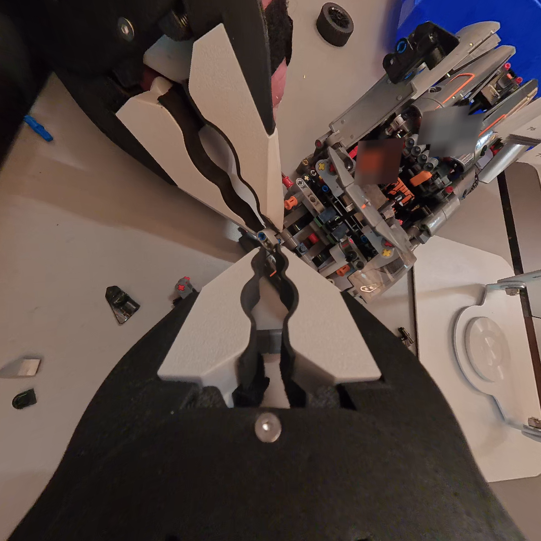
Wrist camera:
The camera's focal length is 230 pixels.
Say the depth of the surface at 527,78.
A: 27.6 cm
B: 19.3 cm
A
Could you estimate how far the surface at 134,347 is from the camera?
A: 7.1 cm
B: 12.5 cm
A
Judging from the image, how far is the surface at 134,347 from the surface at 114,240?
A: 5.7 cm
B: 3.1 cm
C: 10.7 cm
C
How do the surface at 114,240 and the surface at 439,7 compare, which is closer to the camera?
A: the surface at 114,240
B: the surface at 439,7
A
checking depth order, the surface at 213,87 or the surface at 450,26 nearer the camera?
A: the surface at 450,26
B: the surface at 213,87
B
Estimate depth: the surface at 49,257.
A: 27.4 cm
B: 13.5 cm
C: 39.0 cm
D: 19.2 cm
B
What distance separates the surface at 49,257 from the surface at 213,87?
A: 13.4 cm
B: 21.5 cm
A
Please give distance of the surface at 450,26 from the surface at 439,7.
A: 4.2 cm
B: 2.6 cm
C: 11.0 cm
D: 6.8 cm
B
